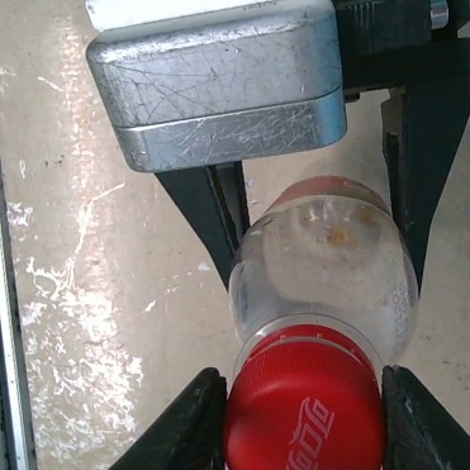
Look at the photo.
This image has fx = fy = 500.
Q: Distance of the red cap near x=304, y=438 from the lens, in cm?
A: 8.8 centimeters
Q: As viewed from the wrist camera, by how much is the red cap near x=304, y=438 above or below the gripper's line, in cm?
A: down by 0.3 centimeters
Q: The gripper needs to line up with the red cap near x=304, y=438; what side-to-side move does that take, in cm?
A: right by 0.1 centimeters
